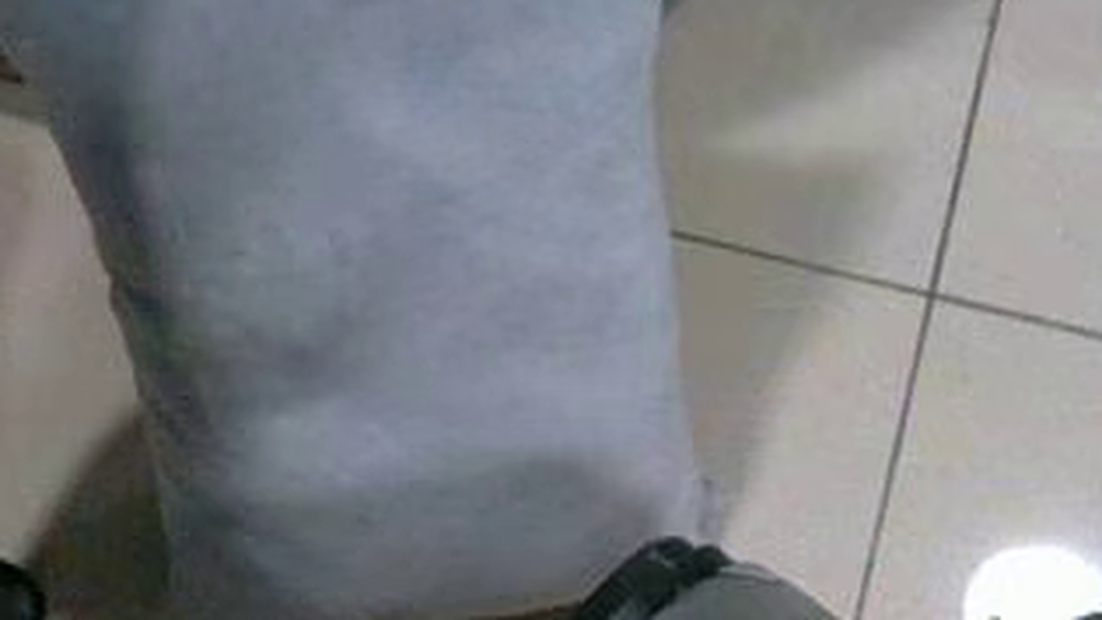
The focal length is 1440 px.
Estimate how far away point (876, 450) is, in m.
0.701
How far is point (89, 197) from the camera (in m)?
0.499
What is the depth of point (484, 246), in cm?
50.0
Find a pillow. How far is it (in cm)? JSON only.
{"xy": [383, 155], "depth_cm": 47.1}
